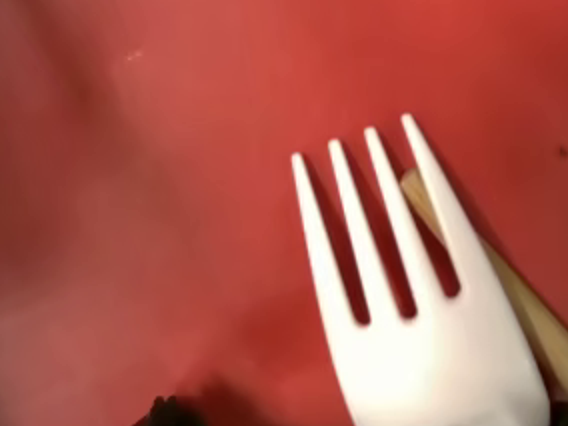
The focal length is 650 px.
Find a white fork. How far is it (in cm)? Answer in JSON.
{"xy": [437, 369], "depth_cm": 8.8}
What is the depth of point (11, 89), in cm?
8.5
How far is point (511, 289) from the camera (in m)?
0.091
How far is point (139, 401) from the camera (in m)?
0.096
